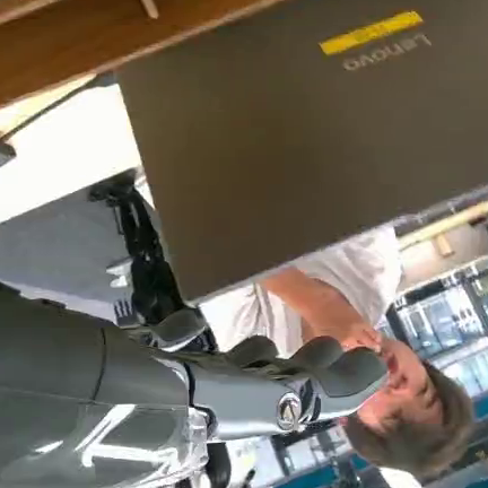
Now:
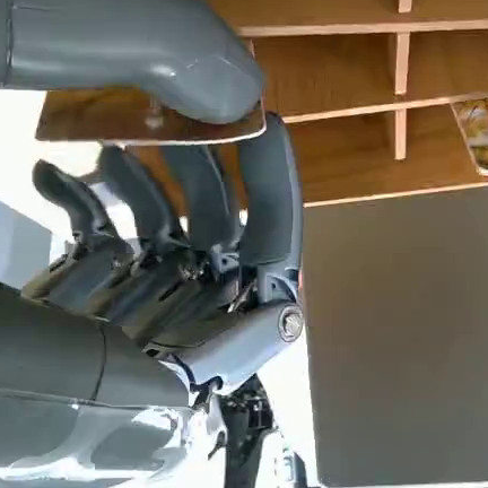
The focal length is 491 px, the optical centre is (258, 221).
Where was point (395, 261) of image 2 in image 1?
[213, 129]
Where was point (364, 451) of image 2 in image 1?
[211, 268]
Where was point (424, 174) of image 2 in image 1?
[175, 23]
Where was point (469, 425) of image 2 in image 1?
[286, 224]
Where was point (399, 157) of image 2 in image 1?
[153, 16]
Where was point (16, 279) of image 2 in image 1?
out of view
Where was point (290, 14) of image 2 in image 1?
out of view
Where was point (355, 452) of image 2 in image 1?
[205, 271]
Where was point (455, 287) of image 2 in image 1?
[262, 134]
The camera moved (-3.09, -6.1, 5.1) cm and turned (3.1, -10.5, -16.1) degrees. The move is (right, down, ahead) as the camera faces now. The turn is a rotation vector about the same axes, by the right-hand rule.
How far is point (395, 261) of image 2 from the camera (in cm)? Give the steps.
In image 1: (213, 129)
Lens distortion: small
With the camera's turn undone = (213, 129) rotated by (-3.1, 10.5, 16.1) degrees = (326, 159)
Parallax in y = 159 - 261 = -102 px
Pixels from centre = 159 - 221 = -62 px
Depth = (focal length * move down - pixels from centre * move ahead) / parallax = (491 * (-6.1) - (-62) * 5.1) / (-102) = (-2995.1 - (-316.2)) / (-102) = -2678.9 / (-102) = 26.3 cm
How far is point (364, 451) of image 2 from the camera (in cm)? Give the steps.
In image 1: (211, 268)
Lens distortion: small
With the camera's turn undone = (211, 268) rotated by (-3.1, 10.5, 16.1) degrees = (285, 292)
Parallax in y = 292 - 451 = -159 px
Pixels from centre = 292 - 221 = 71 px
Depth = (focal length * move down - pixels from centre * move ahead) / parallax = (491 * (-6.1) - 71 * 5.1) / (-159) = (-2995.1 - 362.1) / (-159) = -3357.2 / (-159) = 21.1 cm
